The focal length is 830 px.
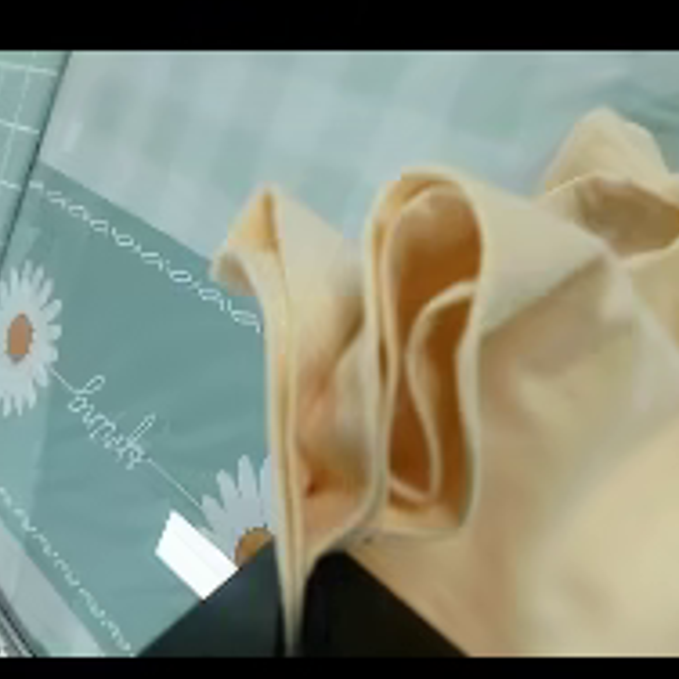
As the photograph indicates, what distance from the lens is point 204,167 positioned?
21.40 inches

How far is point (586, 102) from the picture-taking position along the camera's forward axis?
378 millimetres

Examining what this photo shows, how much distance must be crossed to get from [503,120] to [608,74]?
0.050 meters

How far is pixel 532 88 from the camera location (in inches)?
15.62

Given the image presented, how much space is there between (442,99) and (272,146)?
119 mm

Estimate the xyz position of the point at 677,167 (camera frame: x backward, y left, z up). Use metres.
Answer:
(-0.345, -0.134, 0.068)

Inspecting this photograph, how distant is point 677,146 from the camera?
0.347 metres

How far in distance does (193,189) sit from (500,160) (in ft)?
0.743

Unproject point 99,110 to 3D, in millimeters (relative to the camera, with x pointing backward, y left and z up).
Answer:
(-632, 182, 174)

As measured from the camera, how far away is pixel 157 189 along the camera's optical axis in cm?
57.4

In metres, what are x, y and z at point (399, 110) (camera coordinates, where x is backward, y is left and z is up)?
(-0.446, -0.031, 0.120)

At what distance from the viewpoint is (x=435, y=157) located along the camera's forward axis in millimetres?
426

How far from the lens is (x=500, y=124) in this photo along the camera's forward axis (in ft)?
1.329

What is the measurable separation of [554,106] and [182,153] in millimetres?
266

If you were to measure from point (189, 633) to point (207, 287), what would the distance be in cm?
40.6

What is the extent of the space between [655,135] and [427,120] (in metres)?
0.118

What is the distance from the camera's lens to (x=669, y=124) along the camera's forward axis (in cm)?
35.2

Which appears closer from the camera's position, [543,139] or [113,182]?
[543,139]

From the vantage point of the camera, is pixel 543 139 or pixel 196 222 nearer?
pixel 543 139

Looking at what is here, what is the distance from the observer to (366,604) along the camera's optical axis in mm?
148
